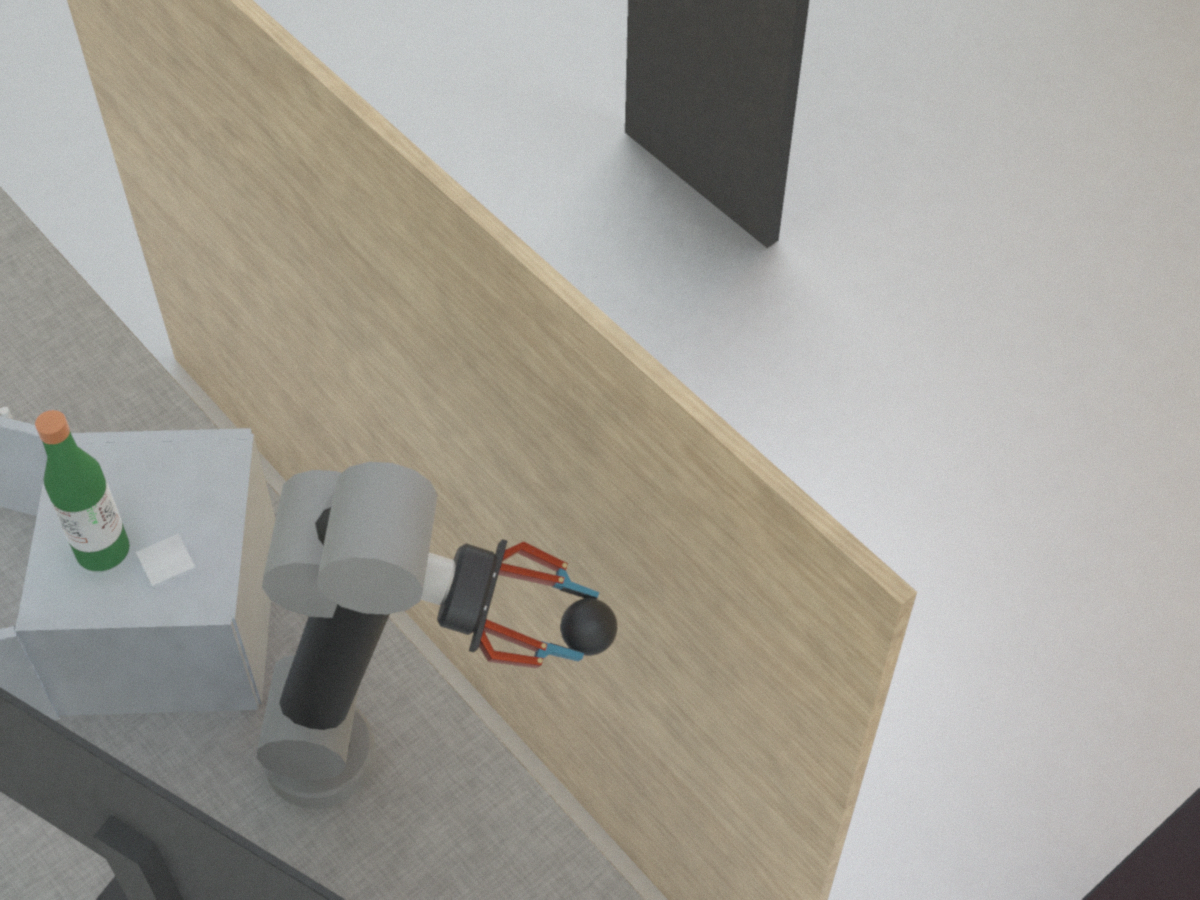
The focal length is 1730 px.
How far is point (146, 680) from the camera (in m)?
1.950
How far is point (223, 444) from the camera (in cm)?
200.3
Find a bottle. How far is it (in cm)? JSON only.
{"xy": [81, 497], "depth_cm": 179.0}
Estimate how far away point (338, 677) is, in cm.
174.5
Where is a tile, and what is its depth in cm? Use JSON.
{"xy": [165, 561], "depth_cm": 189.9}
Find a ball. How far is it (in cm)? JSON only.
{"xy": [589, 626], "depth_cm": 167.3}
